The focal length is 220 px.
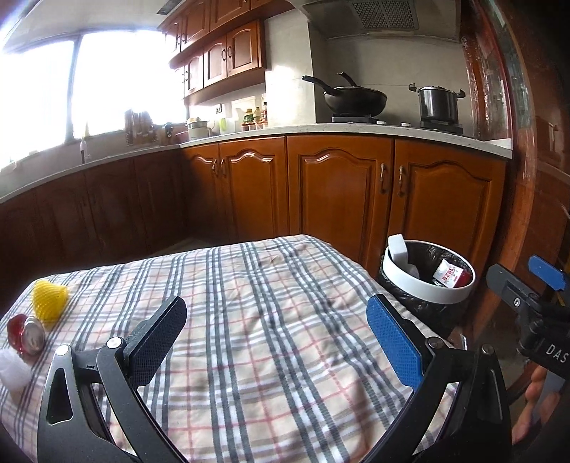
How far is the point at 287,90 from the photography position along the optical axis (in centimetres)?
109.9

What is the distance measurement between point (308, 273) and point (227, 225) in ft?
3.37

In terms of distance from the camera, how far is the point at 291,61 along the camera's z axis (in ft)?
3.30

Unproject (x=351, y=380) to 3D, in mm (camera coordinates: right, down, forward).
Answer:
(79, 150, 178)

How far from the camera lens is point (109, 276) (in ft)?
1.24

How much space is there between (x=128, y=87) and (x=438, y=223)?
2.59m

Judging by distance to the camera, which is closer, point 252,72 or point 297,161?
point 297,161

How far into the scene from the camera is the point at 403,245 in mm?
348

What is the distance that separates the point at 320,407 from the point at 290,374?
5.5 centimetres

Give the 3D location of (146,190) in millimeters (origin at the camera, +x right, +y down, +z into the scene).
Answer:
(-862, -301, 1290)

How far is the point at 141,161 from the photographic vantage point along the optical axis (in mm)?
1205

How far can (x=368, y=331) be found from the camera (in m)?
0.24

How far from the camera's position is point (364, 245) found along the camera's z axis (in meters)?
0.85

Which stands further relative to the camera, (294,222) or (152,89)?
(152,89)

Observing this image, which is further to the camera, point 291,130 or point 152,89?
point 152,89

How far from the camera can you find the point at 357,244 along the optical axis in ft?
2.86

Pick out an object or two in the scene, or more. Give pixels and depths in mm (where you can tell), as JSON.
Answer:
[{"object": "plaid checked tablecloth", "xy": [249, 321], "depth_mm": 289}, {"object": "red-and-white carton", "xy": [450, 274], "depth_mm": 328}, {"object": "yellow foam mesh sleeve", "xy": [50, 298]}, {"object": "white foam block", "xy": [397, 249], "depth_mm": 349}, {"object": "crushed red drink can", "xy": [27, 334]}]

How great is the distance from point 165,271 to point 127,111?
1673mm
